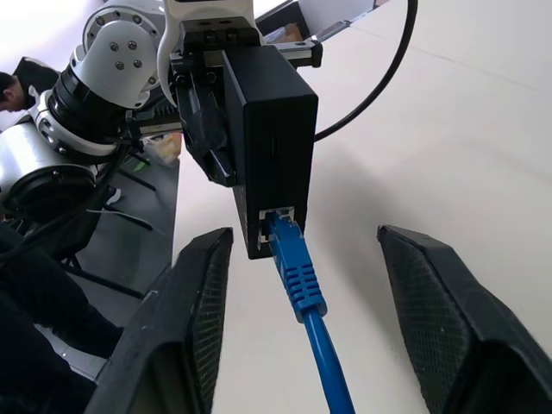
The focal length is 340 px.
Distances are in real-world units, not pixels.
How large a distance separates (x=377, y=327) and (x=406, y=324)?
14.1 centimetres

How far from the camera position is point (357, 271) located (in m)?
0.250

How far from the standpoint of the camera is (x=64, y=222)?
0.858 feet

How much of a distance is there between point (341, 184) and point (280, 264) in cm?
22.9

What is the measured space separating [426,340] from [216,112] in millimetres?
105

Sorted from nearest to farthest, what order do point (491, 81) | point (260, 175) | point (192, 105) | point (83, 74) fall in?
point (260, 175) < point (192, 105) < point (83, 74) < point (491, 81)

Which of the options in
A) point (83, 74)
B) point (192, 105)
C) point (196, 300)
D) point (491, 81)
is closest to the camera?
point (196, 300)

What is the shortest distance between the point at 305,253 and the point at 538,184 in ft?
0.726

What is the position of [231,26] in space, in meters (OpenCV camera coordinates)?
(-0.019, -0.083, 0.154)

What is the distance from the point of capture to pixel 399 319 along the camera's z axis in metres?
0.095

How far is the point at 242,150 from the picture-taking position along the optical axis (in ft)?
0.341

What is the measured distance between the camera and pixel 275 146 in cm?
10.2

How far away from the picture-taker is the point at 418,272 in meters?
0.075

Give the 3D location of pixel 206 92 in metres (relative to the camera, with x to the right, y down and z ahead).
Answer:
(-0.028, -0.048, 0.142)

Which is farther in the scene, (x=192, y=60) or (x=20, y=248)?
(x=20, y=248)

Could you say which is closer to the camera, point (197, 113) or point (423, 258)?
point (423, 258)

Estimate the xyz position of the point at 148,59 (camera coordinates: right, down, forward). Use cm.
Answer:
(-7.9, -9.3, 21.3)

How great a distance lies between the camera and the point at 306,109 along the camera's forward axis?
0.097 meters

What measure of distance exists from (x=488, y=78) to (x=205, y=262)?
0.373 metres

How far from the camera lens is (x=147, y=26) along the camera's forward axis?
20.3 centimetres

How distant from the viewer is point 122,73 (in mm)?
214

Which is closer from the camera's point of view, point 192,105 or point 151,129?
point 192,105
